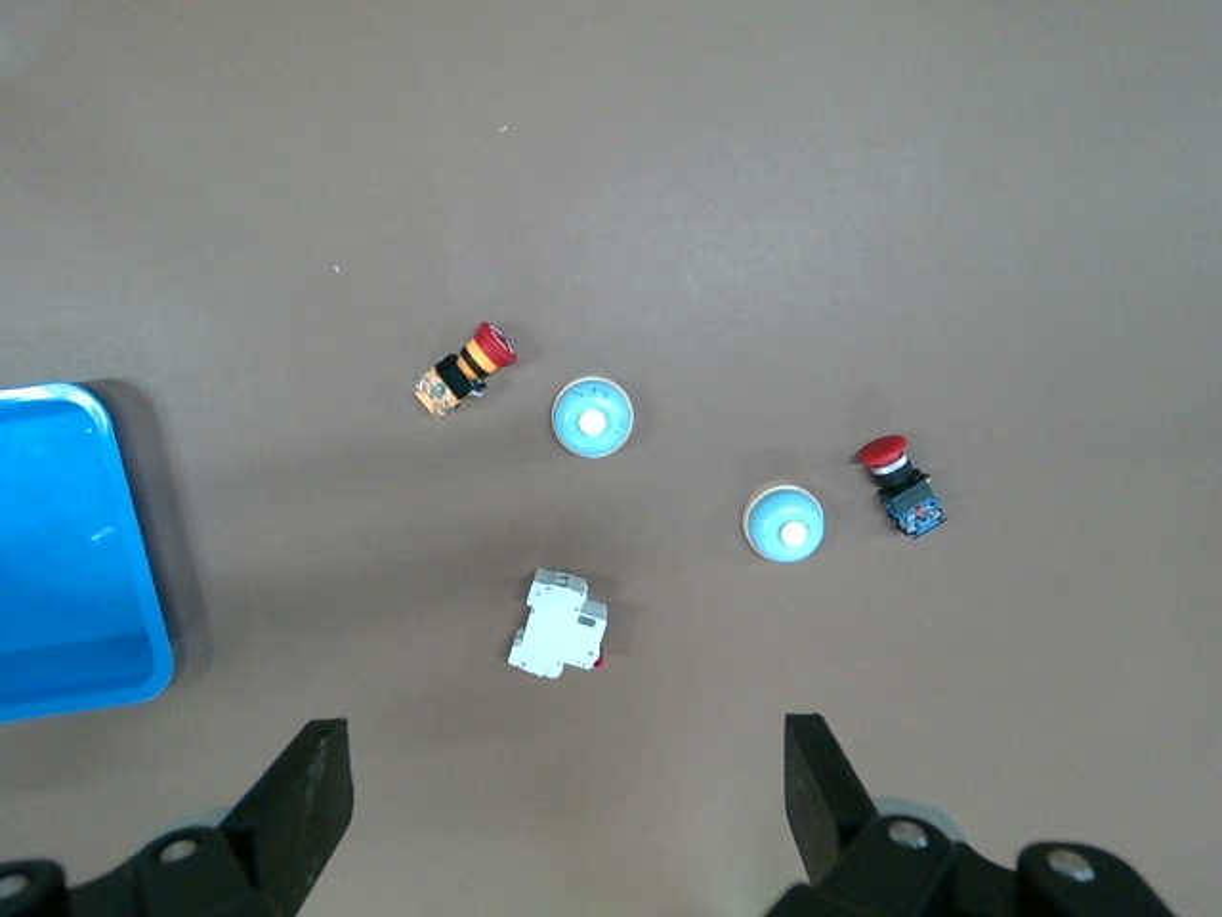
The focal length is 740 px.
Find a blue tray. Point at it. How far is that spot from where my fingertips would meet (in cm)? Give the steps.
Where the fingertips would meet: at (566, 730), depth: about 16.4 cm
Blue tray: at (83, 625), depth: about 61.6 cm
Forward = object depth - fingertip depth = 61.6 - 16.4 = 45.2 cm
Right of the fingertips: about -43.8 cm
Down from the fingertips: about 7.8 cm
Straight-line distance = sqrt(forward^2 + right^2 + down^2) = sqrt(45.2^2 + (-43.8)^2 + 7.8^2) = 63.4 cm
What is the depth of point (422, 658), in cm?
62.5
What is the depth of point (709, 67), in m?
0.55
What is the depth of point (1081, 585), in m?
0.62
